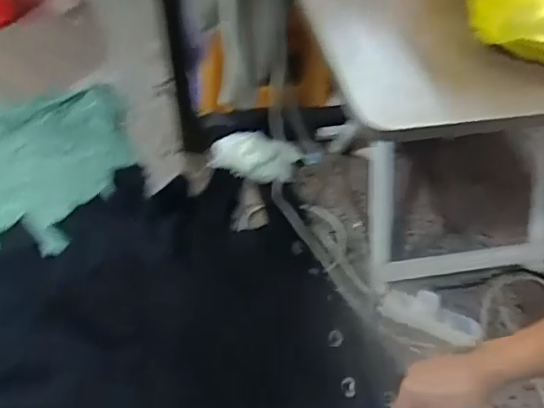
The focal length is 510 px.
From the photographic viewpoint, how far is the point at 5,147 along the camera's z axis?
1.18m

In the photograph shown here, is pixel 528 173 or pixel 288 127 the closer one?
pixel 528 173

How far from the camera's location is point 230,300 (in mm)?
874

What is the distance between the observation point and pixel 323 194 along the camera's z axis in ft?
3.64

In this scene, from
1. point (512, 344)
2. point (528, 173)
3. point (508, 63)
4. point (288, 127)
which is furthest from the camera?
point (288, 127)

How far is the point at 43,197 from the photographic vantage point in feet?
3.97

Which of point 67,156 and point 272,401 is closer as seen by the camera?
point 272,401

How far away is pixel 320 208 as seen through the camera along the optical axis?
42.33 inches

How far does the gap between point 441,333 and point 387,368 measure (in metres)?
0.12

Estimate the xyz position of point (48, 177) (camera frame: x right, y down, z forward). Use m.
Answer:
(-0.537, -0.063, 1.203)

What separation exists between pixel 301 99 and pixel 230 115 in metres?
0.17

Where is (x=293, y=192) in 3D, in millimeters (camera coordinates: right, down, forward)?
(45, -24, 1078)

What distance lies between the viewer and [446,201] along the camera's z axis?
3.225 ft

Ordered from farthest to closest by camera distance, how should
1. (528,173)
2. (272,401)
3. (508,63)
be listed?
1. (528,173)
2. (272,401)
3. (508,63)

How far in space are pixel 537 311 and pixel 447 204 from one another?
0.25 metres

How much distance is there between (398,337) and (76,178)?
0.81m

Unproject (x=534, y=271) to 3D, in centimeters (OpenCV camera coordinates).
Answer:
(48.3, 12.5, 95.5)

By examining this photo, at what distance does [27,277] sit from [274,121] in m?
0.57

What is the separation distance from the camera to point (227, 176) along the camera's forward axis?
1082mm

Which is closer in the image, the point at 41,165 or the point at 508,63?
the point at 508,63

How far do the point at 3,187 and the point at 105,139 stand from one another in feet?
0.93

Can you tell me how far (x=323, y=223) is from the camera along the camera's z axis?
103.8 centimetres

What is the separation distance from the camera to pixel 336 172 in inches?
44.65
